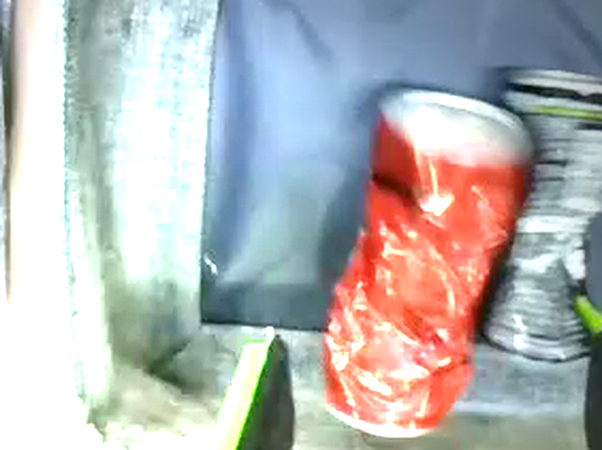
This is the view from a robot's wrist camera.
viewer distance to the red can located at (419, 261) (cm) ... 25.9
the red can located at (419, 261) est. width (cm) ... 4.9
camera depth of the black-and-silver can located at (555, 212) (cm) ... 27.9
